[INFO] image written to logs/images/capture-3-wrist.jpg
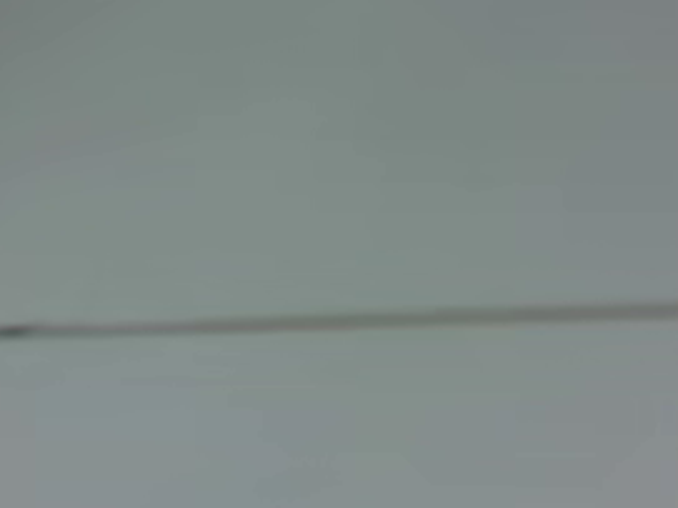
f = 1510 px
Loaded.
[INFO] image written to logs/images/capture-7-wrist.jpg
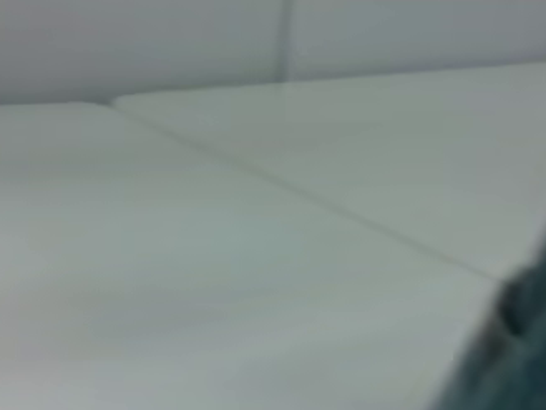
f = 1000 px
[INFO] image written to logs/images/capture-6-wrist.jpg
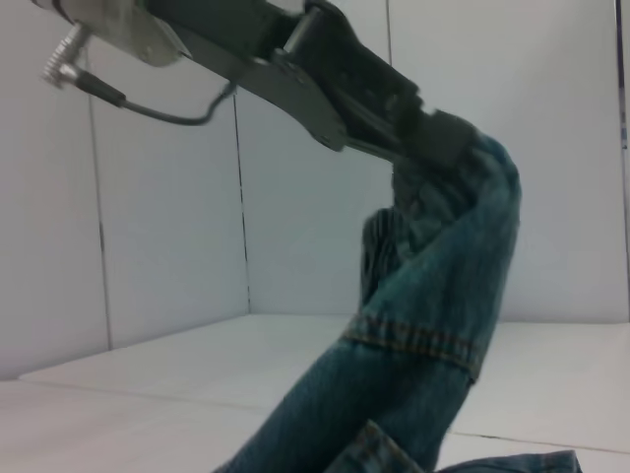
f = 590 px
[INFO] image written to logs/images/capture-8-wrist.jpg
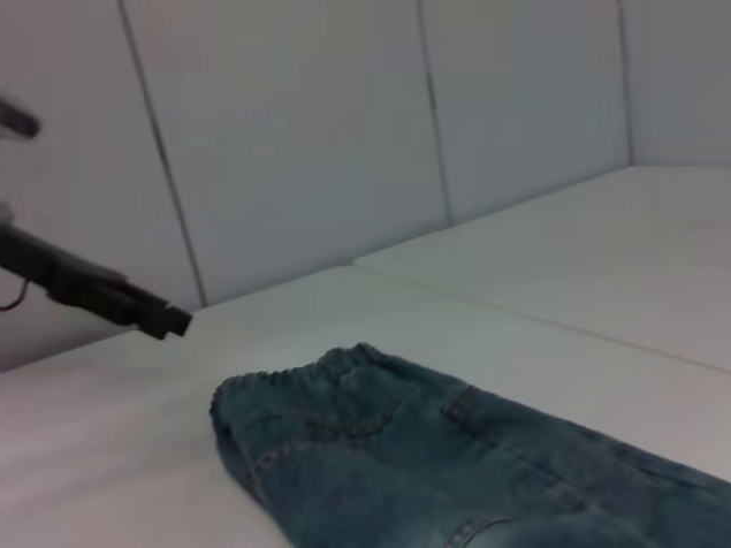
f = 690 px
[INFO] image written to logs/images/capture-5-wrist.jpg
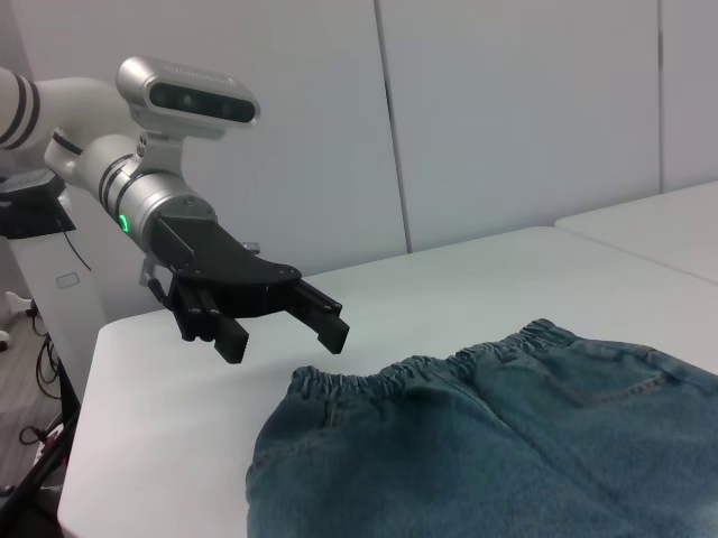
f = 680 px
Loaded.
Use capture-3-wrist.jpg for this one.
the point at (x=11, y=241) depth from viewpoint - 435mm
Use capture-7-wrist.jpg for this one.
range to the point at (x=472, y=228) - 573mm
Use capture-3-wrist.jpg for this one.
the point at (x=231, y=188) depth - 432mm
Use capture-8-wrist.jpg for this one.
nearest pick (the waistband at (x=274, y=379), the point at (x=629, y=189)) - the waistband at (x=274, y=379)
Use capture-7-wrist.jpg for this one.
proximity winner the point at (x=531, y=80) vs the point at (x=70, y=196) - the point at (x=70, y=196)
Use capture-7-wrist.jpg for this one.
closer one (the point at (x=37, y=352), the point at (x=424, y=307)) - the point at (x=37, y=352)
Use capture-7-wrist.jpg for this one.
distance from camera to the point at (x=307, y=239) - 526mm
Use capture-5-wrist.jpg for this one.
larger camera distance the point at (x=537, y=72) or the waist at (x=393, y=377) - the point at (x=537, y=72)
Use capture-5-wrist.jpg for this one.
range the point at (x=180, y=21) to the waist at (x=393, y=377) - 491mm
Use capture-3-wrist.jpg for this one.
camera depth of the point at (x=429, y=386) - 354mm
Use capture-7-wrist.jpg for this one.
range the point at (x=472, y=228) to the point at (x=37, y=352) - 286mm
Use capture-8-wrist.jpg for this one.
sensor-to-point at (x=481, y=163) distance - 1062mm
